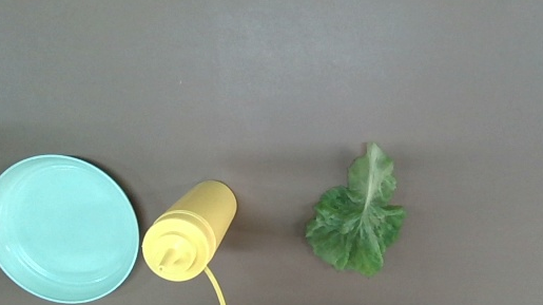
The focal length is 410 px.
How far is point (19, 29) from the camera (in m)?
0.489
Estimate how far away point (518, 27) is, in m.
0.477
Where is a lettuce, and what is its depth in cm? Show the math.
Location: (359, 217)
Endpoints: (325, 261), (396, 182)
Span in pixels = √((396 - 325)² + (261 - 182)²) = 106 px
Physical span ≈ 13.9 cm
Distance from the camera = focal length · physical span / span in pixels = 410 · 13.9 / 106 = 53.8 cm
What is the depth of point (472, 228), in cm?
53.3
